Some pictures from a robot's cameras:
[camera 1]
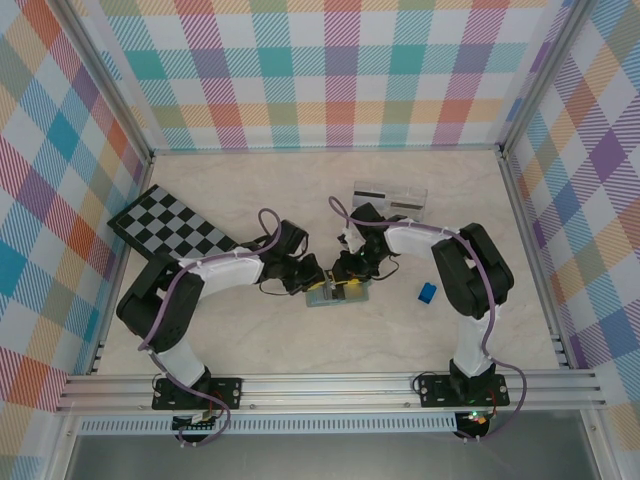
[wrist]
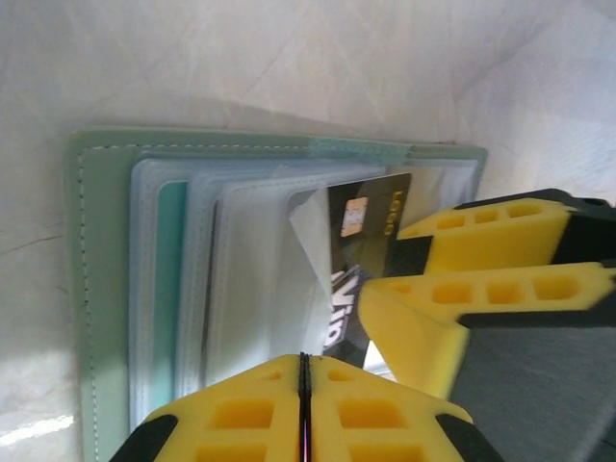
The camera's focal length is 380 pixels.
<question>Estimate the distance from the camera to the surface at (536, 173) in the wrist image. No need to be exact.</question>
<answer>21 centimeters</answer>
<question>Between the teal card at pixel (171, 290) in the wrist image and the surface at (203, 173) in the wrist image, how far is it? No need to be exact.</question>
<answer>3 centimeters</answer>
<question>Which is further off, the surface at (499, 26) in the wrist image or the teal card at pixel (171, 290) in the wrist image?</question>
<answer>the surface at (499, 26) in the wrist image</answer>
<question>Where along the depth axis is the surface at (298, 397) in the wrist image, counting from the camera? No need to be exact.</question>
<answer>7 centimeters</answer>
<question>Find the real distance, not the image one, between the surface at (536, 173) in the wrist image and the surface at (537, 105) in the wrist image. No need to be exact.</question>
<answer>5 centimeters</answer>
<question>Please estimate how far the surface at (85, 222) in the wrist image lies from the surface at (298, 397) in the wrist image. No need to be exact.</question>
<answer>6 centimeters</answer>
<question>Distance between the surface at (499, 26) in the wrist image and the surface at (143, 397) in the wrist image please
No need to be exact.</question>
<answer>17 centimeters</answer>
